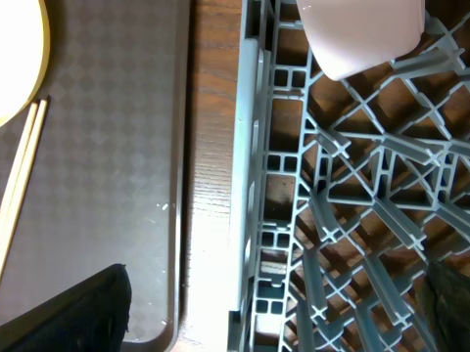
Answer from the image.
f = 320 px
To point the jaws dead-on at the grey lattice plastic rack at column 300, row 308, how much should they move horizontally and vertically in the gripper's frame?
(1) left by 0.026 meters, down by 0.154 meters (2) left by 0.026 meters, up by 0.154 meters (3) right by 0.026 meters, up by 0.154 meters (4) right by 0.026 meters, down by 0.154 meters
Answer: (4)
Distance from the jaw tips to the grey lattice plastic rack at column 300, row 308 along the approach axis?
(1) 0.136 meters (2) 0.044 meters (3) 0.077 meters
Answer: (1)
